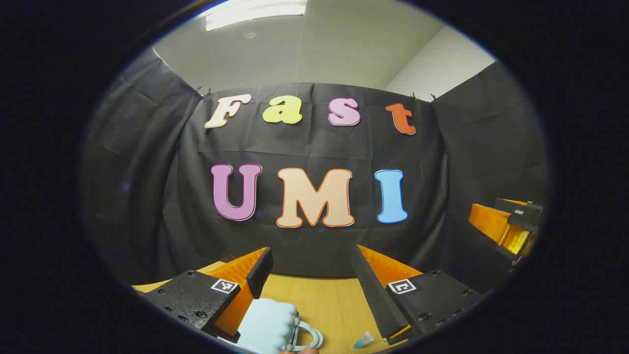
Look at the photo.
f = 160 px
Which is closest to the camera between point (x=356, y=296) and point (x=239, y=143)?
Point (x=356, y=296)
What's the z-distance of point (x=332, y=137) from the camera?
735 mm
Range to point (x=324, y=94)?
789 mm
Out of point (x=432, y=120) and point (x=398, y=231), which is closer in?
Point (x=398, y=231)
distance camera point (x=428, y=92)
1101 mm
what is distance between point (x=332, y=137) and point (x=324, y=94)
340 mm
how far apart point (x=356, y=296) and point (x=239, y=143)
962 mm
